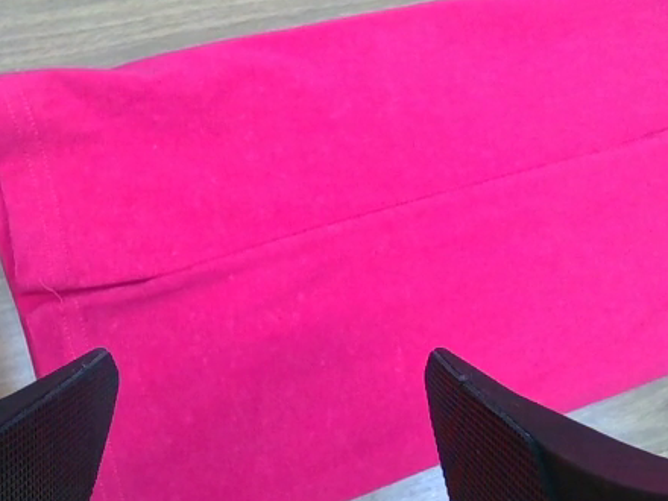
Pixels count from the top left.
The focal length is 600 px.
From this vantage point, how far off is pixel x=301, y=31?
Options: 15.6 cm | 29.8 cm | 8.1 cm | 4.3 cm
29.8 cm
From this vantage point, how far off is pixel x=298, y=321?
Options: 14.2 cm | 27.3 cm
27.3 cm
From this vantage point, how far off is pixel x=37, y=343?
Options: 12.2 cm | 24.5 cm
24.5 cm
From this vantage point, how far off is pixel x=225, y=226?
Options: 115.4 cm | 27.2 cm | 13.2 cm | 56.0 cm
27.2 cm
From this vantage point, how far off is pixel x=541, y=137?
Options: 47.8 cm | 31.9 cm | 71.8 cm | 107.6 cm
31.9 cm
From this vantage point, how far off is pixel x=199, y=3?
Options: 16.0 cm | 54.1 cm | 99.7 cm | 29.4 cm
29.4 cm
